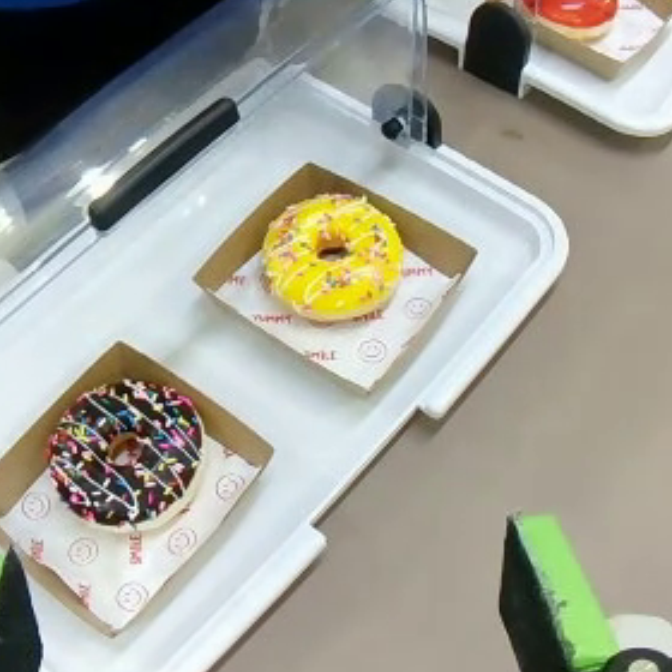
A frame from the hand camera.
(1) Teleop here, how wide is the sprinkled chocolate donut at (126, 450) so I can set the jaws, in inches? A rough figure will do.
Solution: About 4 in.
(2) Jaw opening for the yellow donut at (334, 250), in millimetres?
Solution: About 90 mm.
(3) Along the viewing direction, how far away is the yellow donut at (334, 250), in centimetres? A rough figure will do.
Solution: About 58 cm.
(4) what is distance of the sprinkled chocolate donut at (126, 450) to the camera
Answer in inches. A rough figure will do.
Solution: About 20 in.
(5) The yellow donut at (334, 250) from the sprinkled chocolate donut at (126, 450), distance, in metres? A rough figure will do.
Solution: About 0.19 m.
